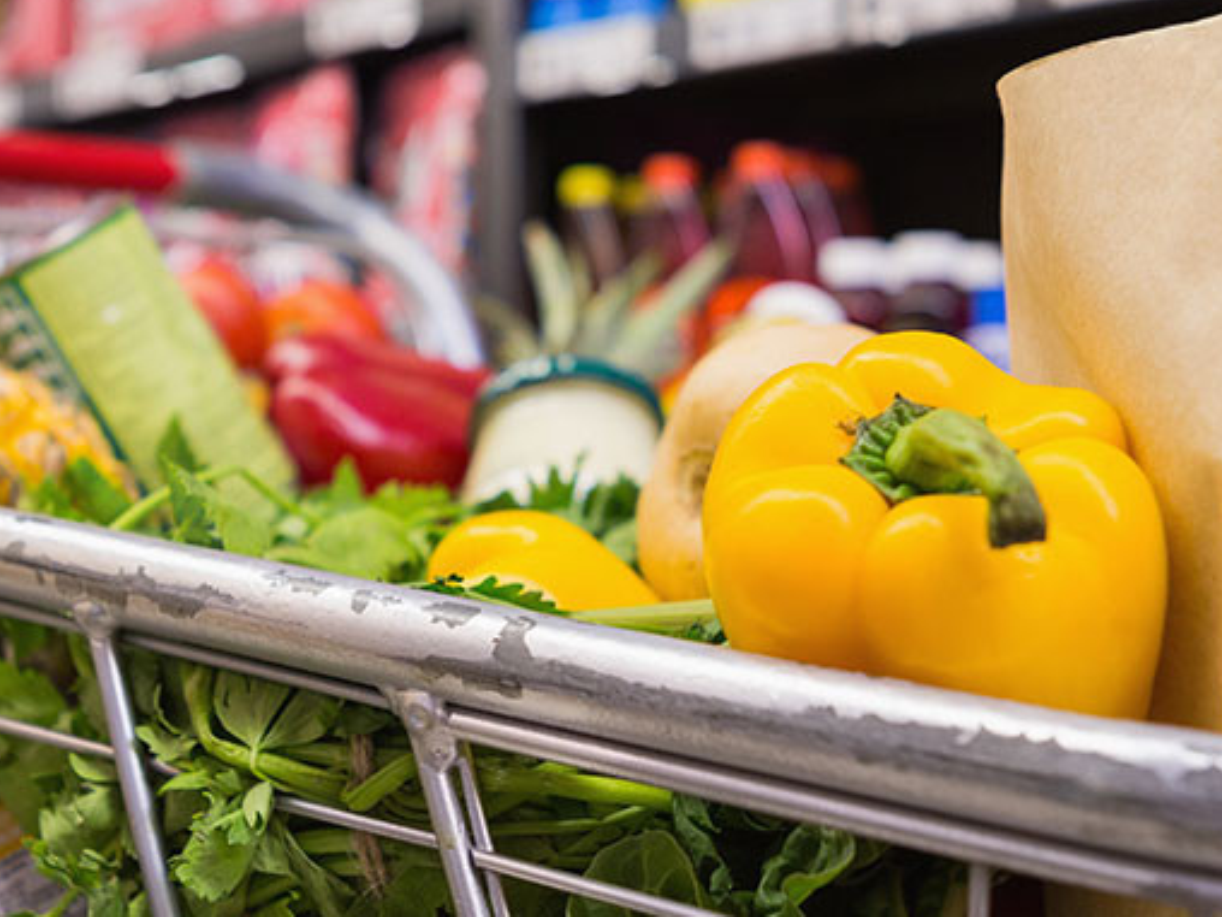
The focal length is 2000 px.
From where this photo was taken, how far away is the yellow bell pepper at column 939, row 528 in inches?
15.1 in
